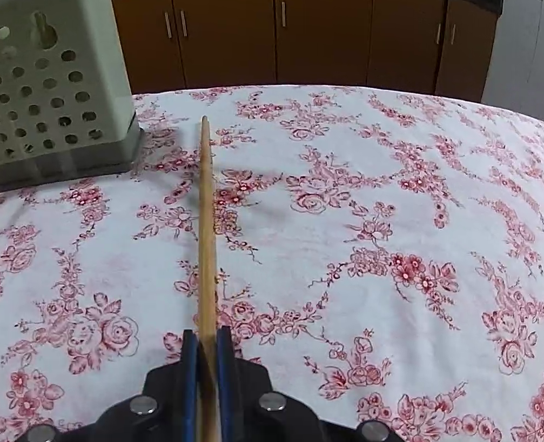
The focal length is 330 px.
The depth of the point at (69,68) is 0.15 m.
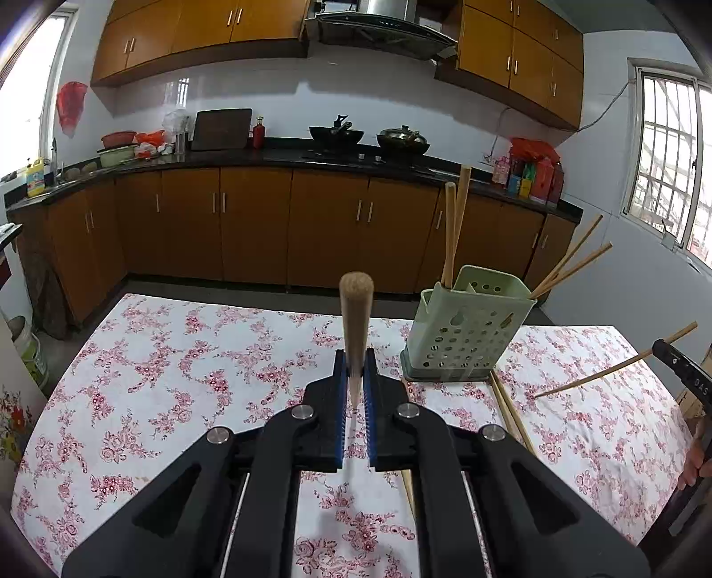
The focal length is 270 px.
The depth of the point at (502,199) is 1.36 m.
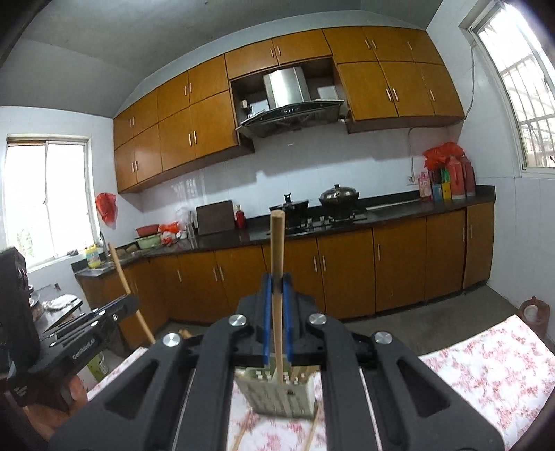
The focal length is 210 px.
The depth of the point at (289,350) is 0.07 m.
